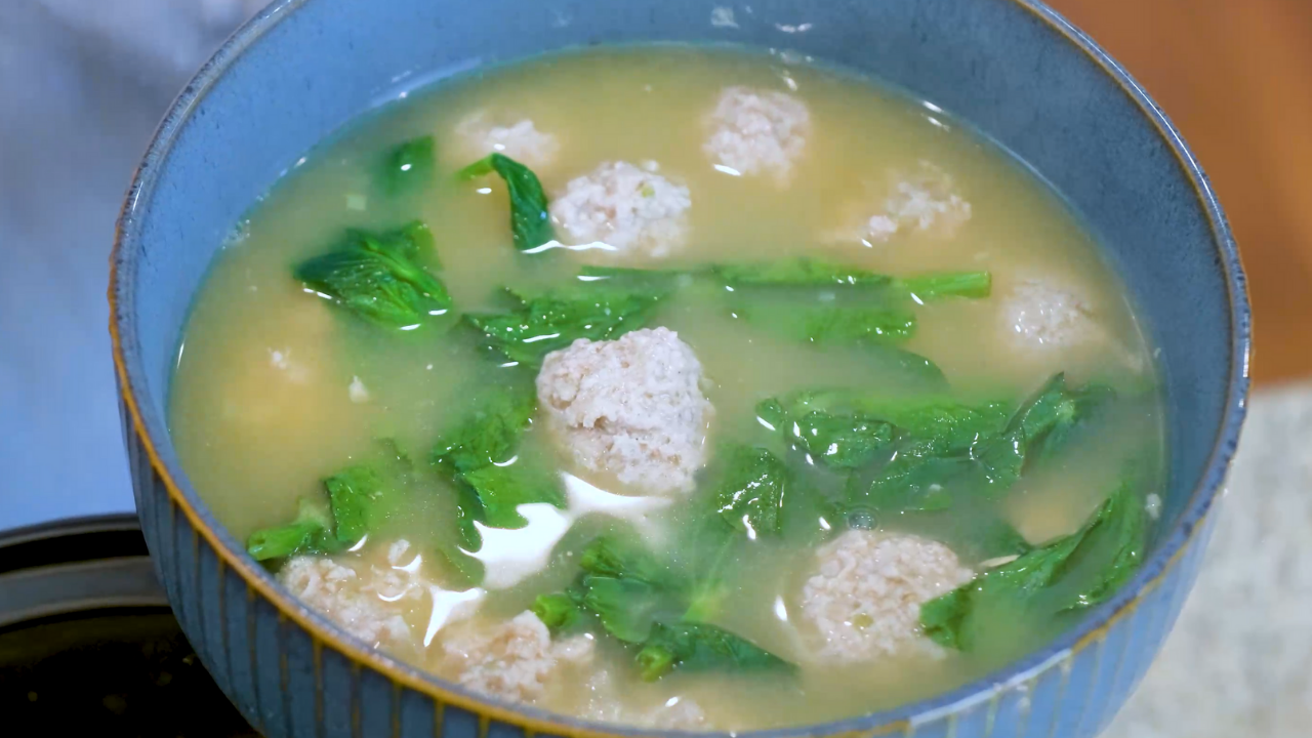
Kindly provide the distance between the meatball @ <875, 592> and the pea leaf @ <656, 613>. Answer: 3.7 centimeters.
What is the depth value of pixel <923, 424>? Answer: 38.1 centimeters.
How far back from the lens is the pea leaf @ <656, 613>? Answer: 35.5 centimeters.
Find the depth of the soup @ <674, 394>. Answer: 37.3 centimeters.
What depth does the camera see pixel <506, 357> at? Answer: 38.8 centimeters.
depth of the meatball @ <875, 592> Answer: 35.3 centimeters.
